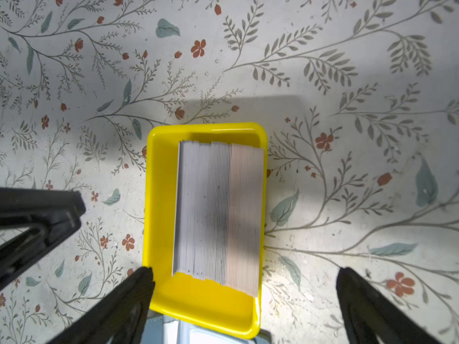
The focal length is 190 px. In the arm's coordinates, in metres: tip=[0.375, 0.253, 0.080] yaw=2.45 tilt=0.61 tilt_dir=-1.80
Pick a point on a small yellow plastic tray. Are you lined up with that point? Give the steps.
Small yellow plastic tray: at (206, 303)
Where the gripper would land, going straight down: (258, 262)
Error right in the image: about -0.045 m
Error up in the image: about -0.038 m
Image right, in the arm's axes = (cos(yaw), sin(yaw)) = (cos(2.45), sin(2.45)) = (-0.770, 0.638)
Image up, in the arm's axes = (-sin(yaw), cos(yaw)) = (-0.638, -0.770)
Move = error right * image right + error up * image up = -0.045 * (-0.770, 0.638) + (-0.038) * (-0.638, -0.770) = (0.059, 0.001) m
Target = tip + move = (0.375, 0.253) + (0.059, 0.001) = (0.434, 0.254) m
Length of the move = sqrt(0.059^2 + 0.001^2) = 0.059 m
Lined up (within 0.02 m)? 0.059 >= 0.02, so no
